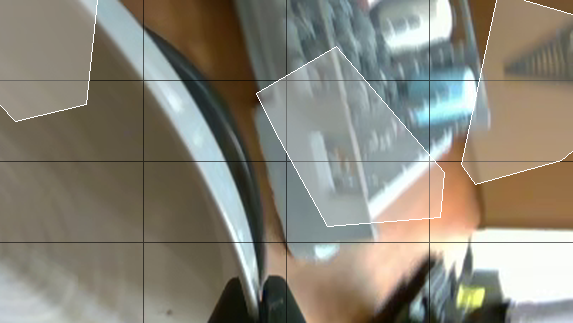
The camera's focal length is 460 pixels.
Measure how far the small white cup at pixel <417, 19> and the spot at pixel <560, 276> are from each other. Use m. 0.848
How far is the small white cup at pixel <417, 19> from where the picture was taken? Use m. 0.633
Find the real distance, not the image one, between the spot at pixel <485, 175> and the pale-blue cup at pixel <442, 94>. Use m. 0.438
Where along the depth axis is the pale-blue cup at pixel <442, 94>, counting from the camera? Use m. 0.698
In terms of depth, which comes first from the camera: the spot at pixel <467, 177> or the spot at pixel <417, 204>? spot at pixel <417, 204>
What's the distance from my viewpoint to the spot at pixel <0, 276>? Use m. 0.133
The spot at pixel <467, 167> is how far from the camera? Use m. 0.991
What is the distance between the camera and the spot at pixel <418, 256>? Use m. 0.756
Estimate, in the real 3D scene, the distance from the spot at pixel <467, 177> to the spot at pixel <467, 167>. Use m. 0.022
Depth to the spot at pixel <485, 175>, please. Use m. 1.059
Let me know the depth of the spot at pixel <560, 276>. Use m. 1.153
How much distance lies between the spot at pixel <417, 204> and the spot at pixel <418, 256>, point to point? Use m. 0.084
